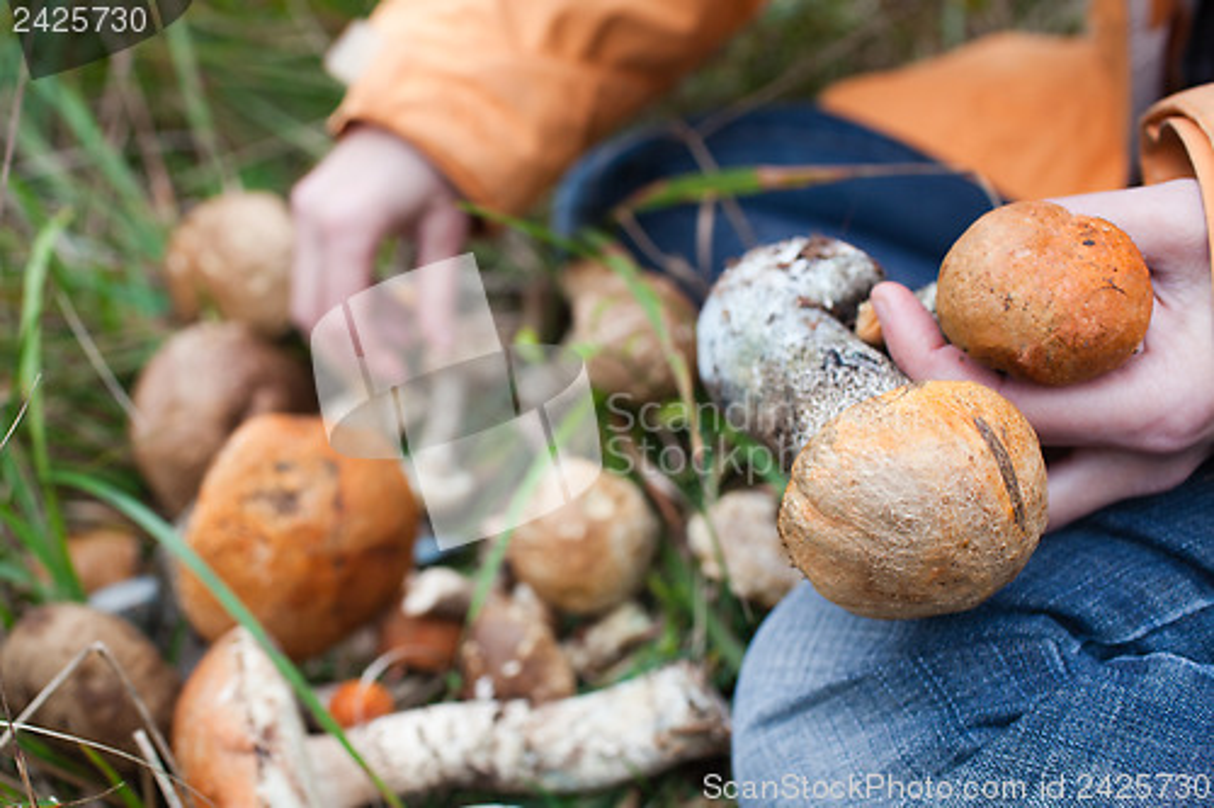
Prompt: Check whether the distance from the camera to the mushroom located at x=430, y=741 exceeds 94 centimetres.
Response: no

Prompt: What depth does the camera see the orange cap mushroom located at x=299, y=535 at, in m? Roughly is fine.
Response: 0.39 metres

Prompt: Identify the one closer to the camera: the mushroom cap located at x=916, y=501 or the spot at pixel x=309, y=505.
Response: the mushroom cap located at x=916, y=501

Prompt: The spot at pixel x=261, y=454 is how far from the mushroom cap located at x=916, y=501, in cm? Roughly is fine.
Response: 23 centimetres

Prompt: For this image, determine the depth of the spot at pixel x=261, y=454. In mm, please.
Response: 402 millimetres

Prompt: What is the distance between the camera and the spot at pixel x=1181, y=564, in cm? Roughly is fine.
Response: 31 centimetres

